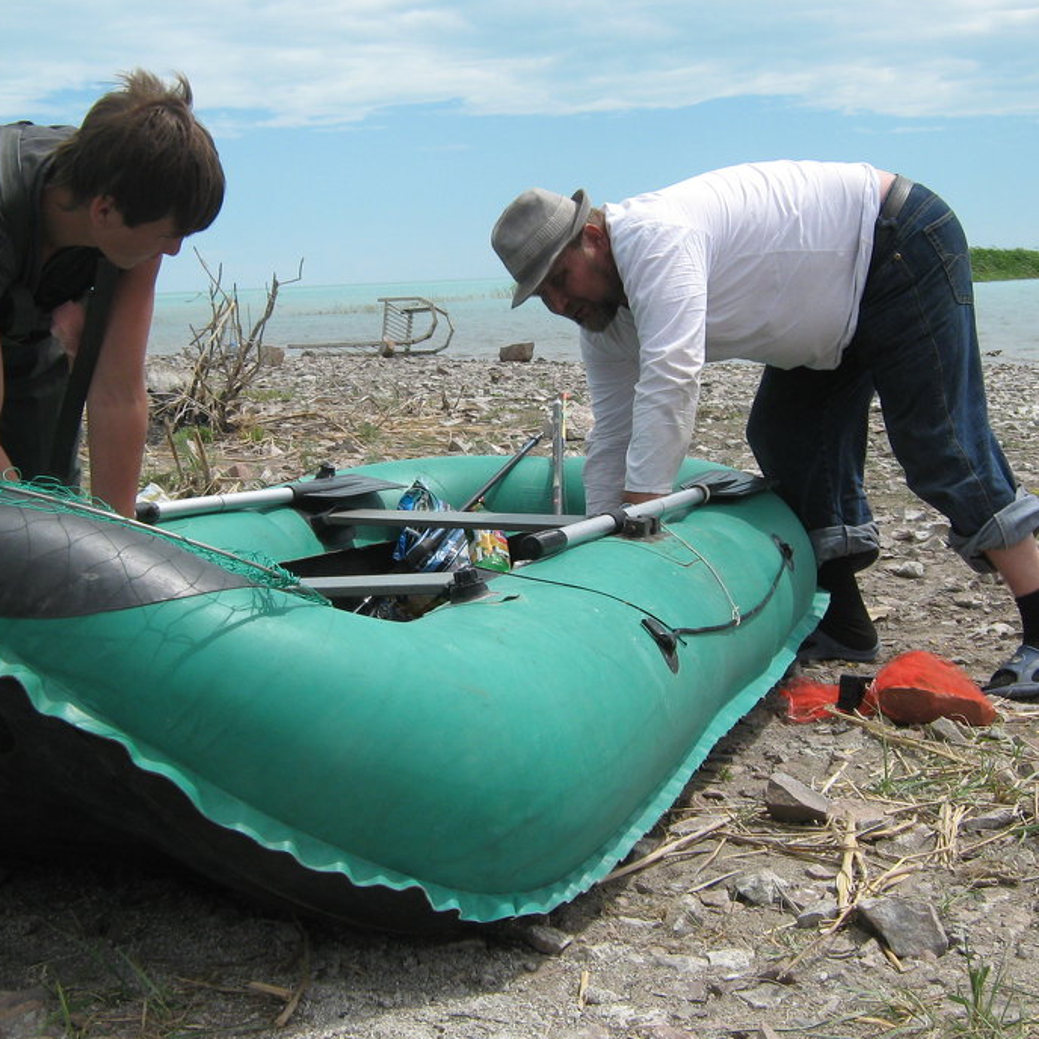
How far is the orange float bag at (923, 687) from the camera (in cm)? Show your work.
Edge pixels: (866, 701), (993, 704)
True size: about 32.9 cm
Size in pixels = sqrt((993 - 866)^2 + (704 - 701)^2) = 127 px
Focal length: about 1340 px
Distance = focal length * true size / size in pixels = 1340 * 32.9 / 127 = 347.1 cm
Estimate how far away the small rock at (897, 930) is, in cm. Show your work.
Edge pixels: (862, 924), (942, 924)
True size: about 13.7 cm
Size in pixels = 942 - 862 = 80 px
Distance = focal length * true size / size in pixels = 1340 * 13.7 / 80 = 229.5 cm
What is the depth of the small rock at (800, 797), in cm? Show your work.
Edge pixels: (765, 788), (828, 820)
True size: about 15.1 cm
Size in pixels = sqrt((828 - 765)^2 + (820 - 788)^2) = 71 px
Distance = focal length * true size / size in pixels = 1340 * 15.1 / 71 = 285.0 cm
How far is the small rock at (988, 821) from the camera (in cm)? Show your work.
Edge pixels: (960, 831), (1017, 813)
True size: about 12.3 cm
Size in pixels = sqrt((1017 - 960)^2 + (831 - 813)^2) = 60 px
Distance = focal length * true size / size in pixels = 1340 * 12.3 / 60 = 274.7 cm
